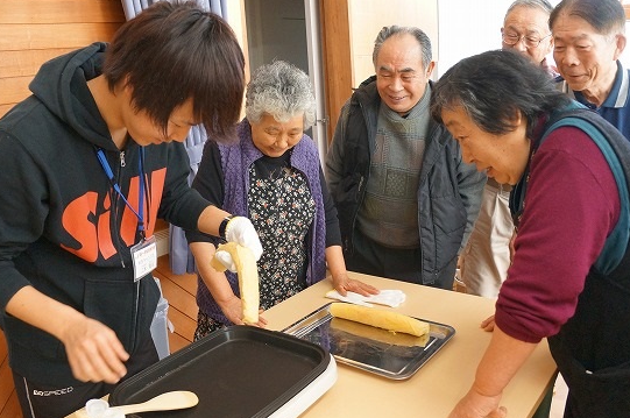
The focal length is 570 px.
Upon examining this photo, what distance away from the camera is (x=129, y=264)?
1201 millimetres

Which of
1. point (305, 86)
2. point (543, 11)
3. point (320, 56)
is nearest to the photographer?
point (305, 86)

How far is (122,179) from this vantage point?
1.19 metres

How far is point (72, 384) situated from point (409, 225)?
1.13 meters

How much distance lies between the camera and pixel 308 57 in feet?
10.9

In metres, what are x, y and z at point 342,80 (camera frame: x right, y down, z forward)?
(0.16, -0.74, 3.28)

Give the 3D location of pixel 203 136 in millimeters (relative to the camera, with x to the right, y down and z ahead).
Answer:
(-481, -311, 2439)

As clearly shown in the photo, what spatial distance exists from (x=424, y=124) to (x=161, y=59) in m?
1.12

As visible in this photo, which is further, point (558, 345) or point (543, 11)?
point (543, 11)

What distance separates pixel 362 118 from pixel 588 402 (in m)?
1.16

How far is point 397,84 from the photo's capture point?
1.83 m

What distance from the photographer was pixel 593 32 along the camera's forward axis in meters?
1.63

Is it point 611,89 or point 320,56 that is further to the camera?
point 320,56

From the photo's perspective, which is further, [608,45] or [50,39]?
[50,39]

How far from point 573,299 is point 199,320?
1.14 meters

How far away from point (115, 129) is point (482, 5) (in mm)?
3927

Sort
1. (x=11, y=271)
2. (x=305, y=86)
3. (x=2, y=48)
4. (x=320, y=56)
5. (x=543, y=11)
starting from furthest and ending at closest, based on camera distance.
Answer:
(x=320, y=56), (x=543, y=11), (x=2, y=48), (x=305, y=86), (x=11, y=271)

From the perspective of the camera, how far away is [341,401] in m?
1.09

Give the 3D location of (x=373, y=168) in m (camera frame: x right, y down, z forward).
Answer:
(0.20, -0.14, 1.92)

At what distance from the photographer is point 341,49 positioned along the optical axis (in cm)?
324

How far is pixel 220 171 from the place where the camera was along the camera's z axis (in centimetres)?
162

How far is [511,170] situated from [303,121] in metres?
0.65

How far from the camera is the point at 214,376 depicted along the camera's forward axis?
1.10m
